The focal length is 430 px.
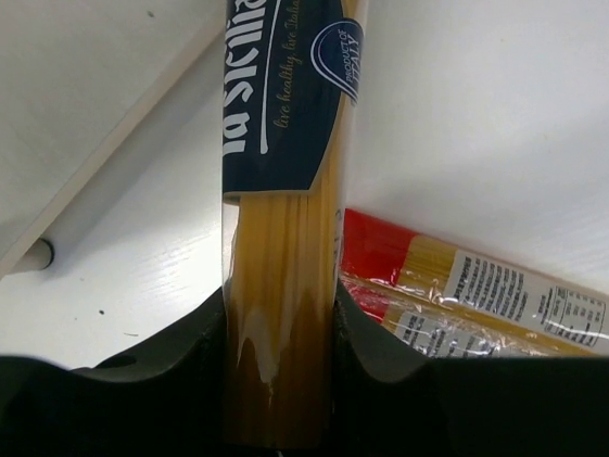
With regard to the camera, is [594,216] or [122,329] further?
[122,329]

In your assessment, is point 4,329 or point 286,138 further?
point 4,329

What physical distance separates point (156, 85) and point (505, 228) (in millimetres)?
233

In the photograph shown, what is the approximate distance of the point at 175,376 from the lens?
0.209 feet

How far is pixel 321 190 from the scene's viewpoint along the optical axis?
0.113 metres

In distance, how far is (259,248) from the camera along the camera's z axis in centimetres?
11.1

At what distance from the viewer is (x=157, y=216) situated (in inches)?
12.28

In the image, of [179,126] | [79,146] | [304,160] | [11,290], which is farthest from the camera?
[11,290]

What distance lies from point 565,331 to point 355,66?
0.217m

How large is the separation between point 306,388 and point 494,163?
22.9cm

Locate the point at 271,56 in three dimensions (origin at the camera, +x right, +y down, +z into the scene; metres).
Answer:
(-0.009, -0.047, 0.117)

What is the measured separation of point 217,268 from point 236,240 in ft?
0.655

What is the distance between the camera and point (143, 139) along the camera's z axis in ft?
1.023

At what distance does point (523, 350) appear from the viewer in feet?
0.837

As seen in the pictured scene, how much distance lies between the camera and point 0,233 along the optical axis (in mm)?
254

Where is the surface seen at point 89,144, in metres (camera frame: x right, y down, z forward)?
(-0.125, -0.048, 0.245)

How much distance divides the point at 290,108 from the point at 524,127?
0.719 feet

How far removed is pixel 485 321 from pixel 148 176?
250mm

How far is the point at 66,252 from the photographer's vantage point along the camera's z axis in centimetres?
32.2

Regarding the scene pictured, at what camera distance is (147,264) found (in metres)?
0.314

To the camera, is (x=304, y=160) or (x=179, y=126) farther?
(x=179, y=126)

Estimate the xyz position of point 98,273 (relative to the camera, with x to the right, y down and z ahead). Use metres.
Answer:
(-0.156, 0.034, 0.319)

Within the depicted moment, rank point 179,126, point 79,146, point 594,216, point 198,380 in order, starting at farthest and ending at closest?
1. point 179,126
2. point 594,216
3. point 79,146
4. point 198,380
